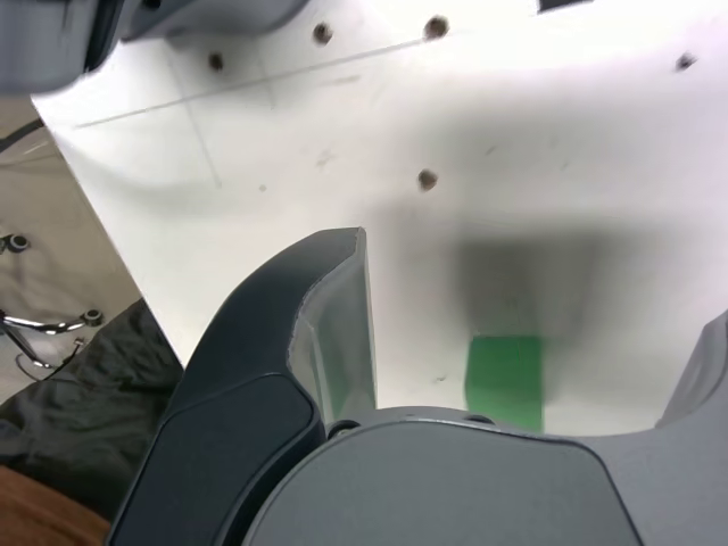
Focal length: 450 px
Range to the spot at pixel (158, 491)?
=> Close to 61mm.
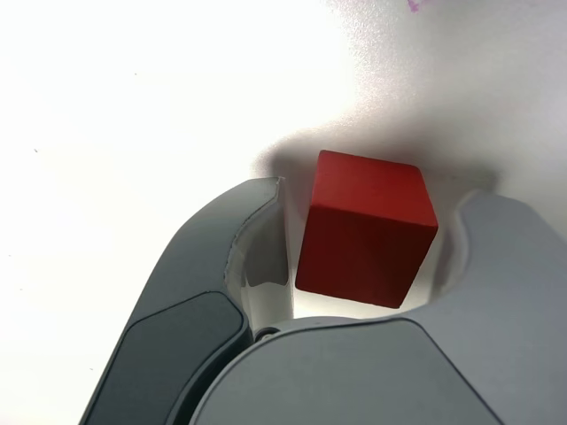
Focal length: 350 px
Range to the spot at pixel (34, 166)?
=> Close to 167mm.
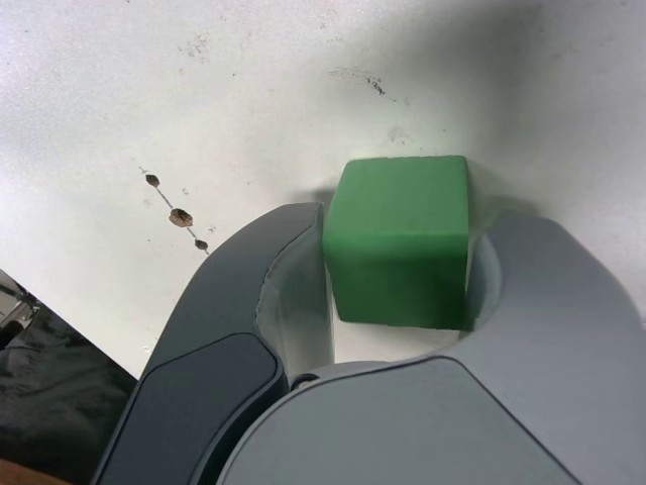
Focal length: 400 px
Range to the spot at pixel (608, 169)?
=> Close to 118mm.
